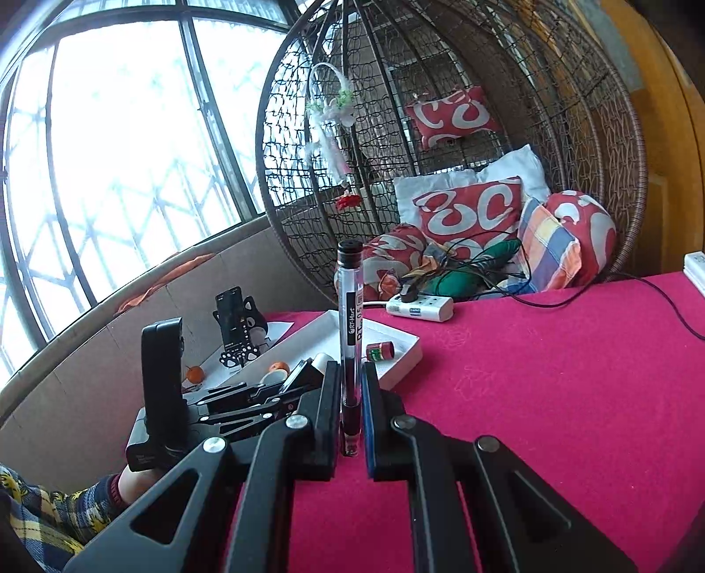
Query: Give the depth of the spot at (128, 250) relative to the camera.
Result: Estimated at 67.1 centimeters.
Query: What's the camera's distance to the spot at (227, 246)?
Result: Approximately 78.4 centimeters.
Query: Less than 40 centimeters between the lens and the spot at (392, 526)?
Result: yes
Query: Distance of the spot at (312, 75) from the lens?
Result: Close to 62.6 centimeters.
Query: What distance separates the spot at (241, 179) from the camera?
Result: About 89.9 centimeters from the camera.
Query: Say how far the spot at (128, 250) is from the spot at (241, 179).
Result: The distance is about 49.2 centimeters.
